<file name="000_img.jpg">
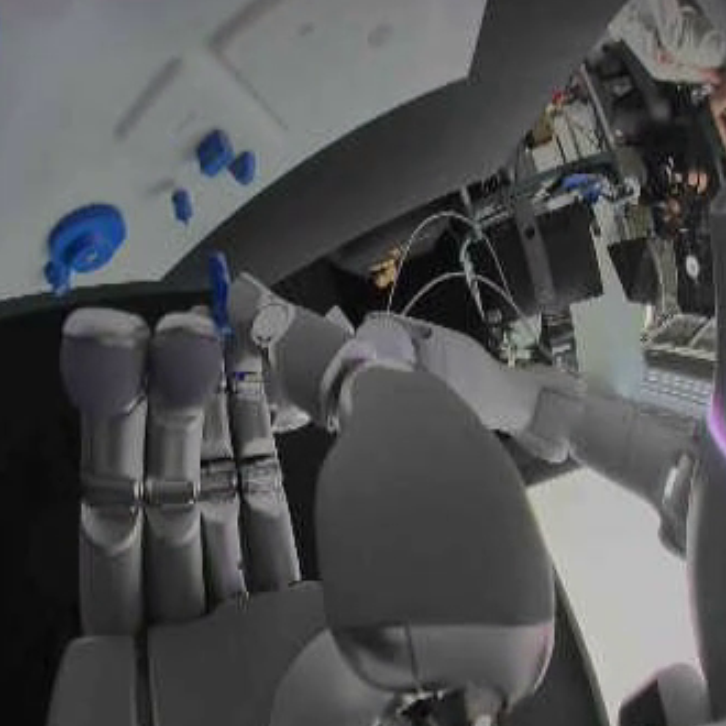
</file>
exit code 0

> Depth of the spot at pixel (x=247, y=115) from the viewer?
About 16.7 cm
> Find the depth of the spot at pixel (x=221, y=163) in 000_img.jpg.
About 16.2 cm
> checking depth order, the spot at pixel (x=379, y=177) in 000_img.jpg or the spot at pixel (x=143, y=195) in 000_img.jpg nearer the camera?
The spot at pixel (x=143, y=195) in 000_img.jpg
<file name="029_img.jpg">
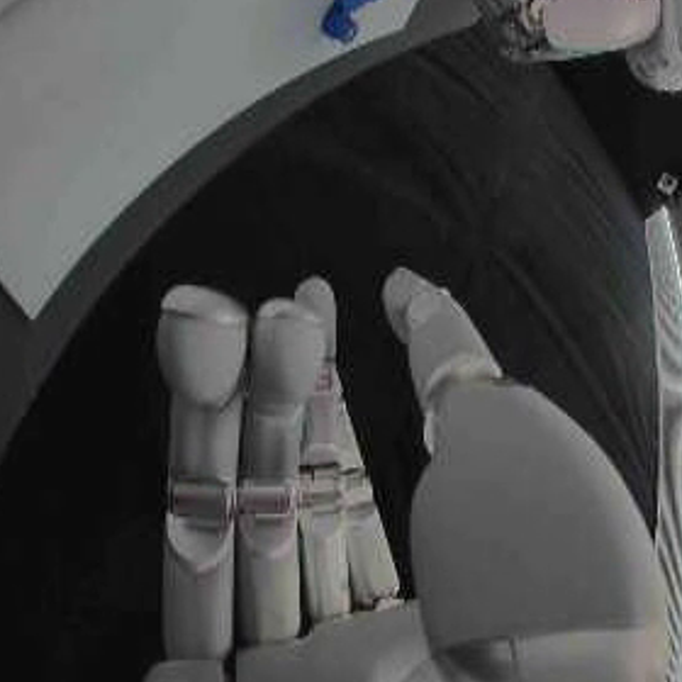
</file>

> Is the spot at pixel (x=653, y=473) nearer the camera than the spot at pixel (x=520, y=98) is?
Yep
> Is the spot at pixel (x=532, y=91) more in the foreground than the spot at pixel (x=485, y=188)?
Nope
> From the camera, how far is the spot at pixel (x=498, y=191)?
About 102.2 cm
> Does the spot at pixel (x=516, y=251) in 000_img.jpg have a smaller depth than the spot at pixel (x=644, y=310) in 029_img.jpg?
Yep
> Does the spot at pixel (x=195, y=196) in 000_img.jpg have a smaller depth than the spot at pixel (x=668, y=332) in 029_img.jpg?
Yep
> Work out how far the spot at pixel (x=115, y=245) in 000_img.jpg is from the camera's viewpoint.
About 17.1 cm
